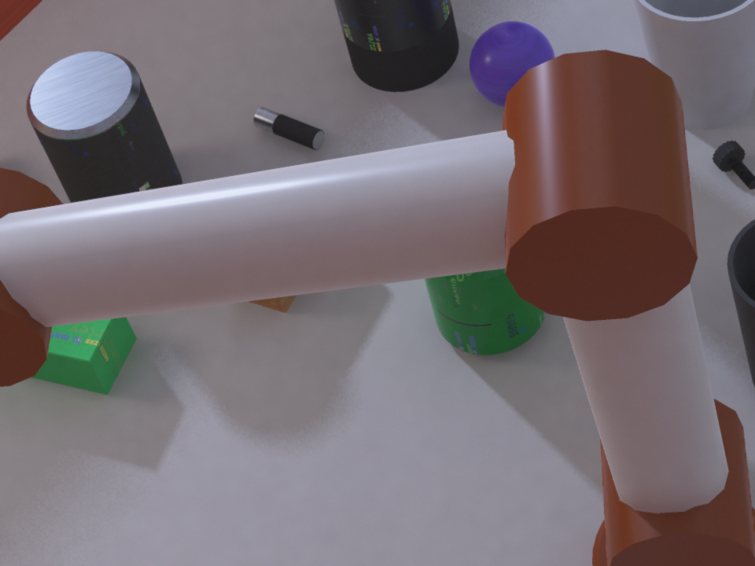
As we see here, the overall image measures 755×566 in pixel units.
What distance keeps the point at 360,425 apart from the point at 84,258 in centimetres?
32.2

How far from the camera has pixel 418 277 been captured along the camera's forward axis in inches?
29.40

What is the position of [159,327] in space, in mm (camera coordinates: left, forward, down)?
(139, 1156, 28)

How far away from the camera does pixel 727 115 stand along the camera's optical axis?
3.807ft

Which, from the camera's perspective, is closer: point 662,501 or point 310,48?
point 662,501

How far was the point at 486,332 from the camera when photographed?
1072 millimetres

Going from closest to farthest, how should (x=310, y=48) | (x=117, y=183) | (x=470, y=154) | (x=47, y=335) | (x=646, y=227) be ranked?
(x=646, y=227), (x=470, y=154), (x=47, y=335), (x=117, y=183), (x=310, y=48)

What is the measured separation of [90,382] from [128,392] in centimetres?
2.4

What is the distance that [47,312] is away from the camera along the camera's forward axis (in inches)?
32.47

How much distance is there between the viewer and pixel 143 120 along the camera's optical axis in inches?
45.03

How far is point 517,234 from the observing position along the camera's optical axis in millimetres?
684

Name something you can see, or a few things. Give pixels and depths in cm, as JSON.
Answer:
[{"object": "ball", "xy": [506, 57], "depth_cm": 116.9}, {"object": "bolt", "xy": [733, 161], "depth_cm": 113.5}]

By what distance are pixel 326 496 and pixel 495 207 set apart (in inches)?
15.40

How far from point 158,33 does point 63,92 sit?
19.1 centimetres

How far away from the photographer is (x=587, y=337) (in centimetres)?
76.1

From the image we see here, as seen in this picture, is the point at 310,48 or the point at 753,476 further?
the point at 310,48

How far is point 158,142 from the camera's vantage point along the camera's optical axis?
1169mm

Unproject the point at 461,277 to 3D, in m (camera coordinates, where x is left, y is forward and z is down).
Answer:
(-0.048, 1.032, -0.003)
